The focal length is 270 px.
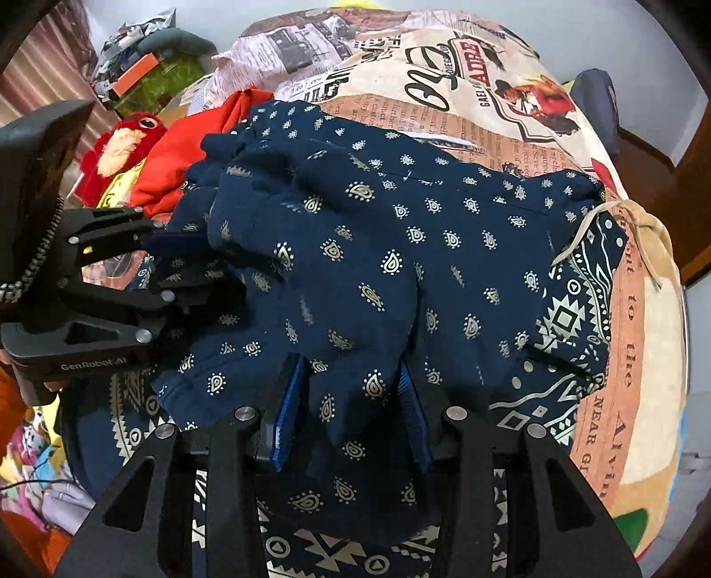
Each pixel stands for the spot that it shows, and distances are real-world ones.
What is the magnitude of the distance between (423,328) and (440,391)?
40 mm

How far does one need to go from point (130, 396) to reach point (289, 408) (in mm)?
134

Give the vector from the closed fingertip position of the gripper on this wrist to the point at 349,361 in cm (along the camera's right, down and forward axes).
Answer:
(0.0, -1.0, -2.1)

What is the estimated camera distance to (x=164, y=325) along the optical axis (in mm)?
104

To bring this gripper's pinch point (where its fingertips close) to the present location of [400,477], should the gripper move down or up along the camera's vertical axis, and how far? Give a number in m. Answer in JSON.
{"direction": "down", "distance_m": 0.042}

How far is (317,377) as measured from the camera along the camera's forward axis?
110 millimetres

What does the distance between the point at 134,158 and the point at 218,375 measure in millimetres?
676

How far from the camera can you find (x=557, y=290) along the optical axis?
14.9cm

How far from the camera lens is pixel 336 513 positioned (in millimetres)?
87

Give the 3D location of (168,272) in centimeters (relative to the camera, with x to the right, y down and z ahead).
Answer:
(-11.4, -1.4, 14.9)

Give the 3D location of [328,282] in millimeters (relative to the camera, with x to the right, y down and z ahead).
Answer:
(-8, -5, 112)

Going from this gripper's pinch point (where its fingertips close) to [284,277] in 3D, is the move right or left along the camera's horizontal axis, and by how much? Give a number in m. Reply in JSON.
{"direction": "left", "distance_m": 0.030}

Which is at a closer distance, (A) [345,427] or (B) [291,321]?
(A) [345,427]

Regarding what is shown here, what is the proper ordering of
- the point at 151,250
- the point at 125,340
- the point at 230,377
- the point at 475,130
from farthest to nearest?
the point at 475,130 → the point at 151,250 → the point at 230,377 → the point at 125,340

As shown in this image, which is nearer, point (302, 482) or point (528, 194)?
point (302, 482)

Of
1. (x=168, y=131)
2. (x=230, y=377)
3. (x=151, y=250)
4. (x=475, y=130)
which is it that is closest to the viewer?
(x=230, y=377)

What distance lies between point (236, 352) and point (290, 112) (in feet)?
0.743

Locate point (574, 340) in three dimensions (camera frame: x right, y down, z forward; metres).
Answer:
(0.145, 0.029, 0.128)

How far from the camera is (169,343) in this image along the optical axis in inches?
4.61

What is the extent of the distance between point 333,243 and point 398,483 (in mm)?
107

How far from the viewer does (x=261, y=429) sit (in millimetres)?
68

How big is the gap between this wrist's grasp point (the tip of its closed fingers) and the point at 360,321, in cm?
3.4

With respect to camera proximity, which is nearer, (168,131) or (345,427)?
(345,427)

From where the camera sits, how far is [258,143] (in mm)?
223

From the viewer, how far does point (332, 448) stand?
9.8 cm

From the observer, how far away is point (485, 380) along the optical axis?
122mm

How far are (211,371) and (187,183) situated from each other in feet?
0.809
